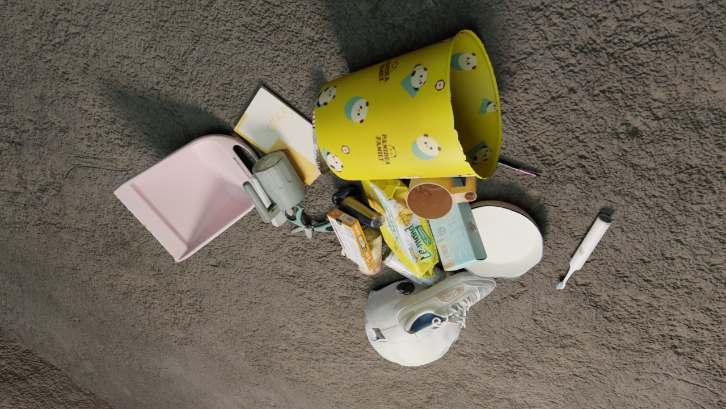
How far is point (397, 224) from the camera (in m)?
1.034
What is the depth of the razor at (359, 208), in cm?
108.9
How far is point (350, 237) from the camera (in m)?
1.112
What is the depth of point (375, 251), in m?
1.185
